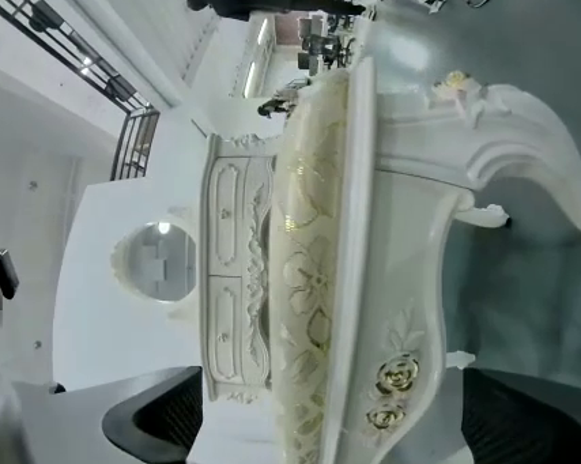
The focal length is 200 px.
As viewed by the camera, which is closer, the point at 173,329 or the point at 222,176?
the point at 222,176

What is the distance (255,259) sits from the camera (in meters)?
0.686

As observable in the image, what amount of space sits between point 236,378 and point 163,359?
0.784 metres

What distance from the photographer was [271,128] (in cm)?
411.4

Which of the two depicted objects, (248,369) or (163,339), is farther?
(163,339)

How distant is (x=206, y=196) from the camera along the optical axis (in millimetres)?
697

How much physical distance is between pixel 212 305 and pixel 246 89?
5.167 metres

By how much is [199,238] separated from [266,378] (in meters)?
0.552

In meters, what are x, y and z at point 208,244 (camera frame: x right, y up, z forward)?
(-0.283, -0.037, 0.707)

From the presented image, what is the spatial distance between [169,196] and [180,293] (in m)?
0.564

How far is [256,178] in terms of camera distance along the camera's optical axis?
69.2 cm

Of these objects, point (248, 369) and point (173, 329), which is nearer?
point (248, 369)

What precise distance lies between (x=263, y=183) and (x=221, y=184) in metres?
0.145

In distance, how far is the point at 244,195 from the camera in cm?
69.2

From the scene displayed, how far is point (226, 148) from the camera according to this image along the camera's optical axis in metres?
0.732

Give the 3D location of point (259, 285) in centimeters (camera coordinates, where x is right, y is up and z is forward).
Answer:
(-10.8, -17.5, 67.6)

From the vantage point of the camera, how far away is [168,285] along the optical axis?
46.20 inches

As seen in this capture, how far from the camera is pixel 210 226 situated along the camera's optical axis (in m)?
0.706

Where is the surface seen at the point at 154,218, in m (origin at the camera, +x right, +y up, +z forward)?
(-0.810, 0.101, 1.165)

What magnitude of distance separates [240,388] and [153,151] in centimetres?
353.0

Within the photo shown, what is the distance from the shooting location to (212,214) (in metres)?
0.704
